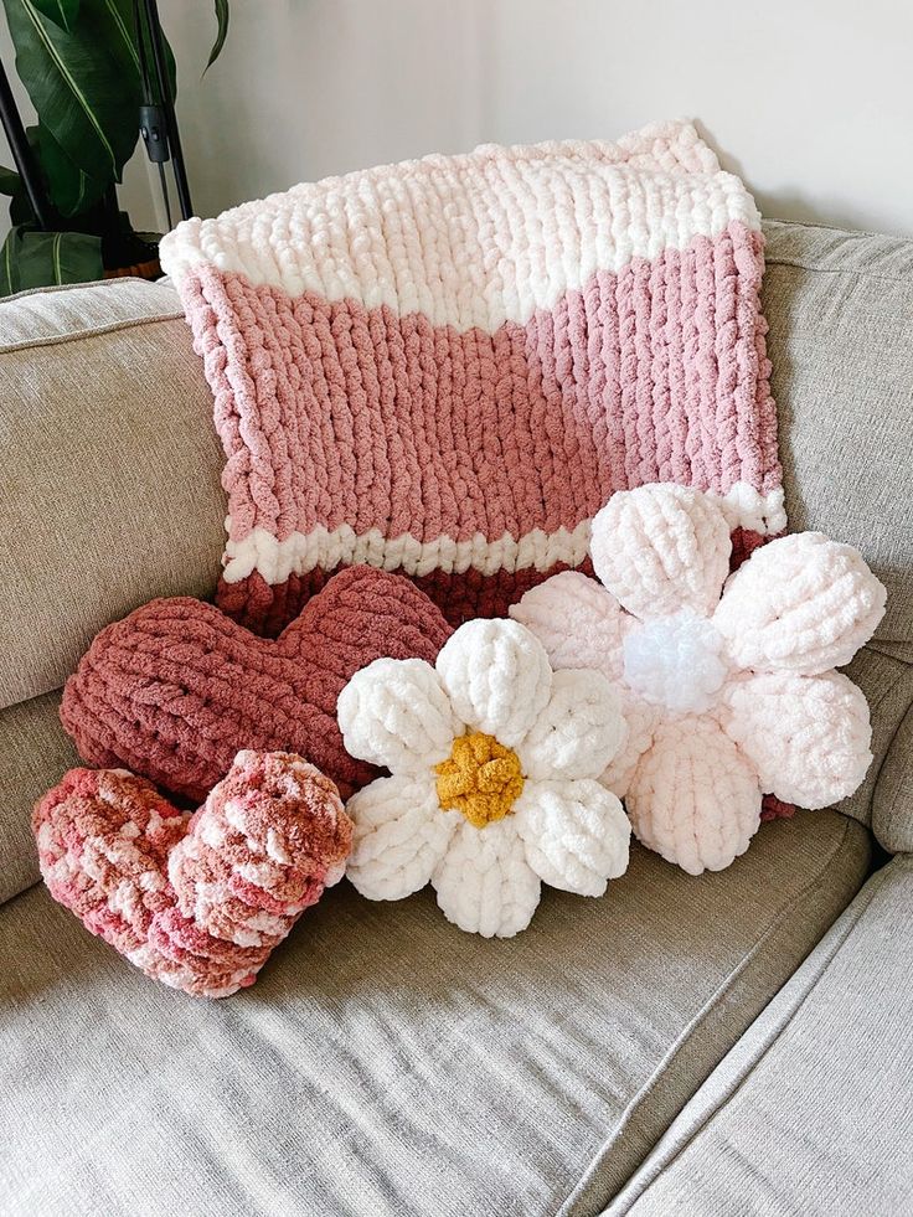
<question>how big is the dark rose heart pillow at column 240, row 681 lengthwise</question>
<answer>0.43 meters</answer>
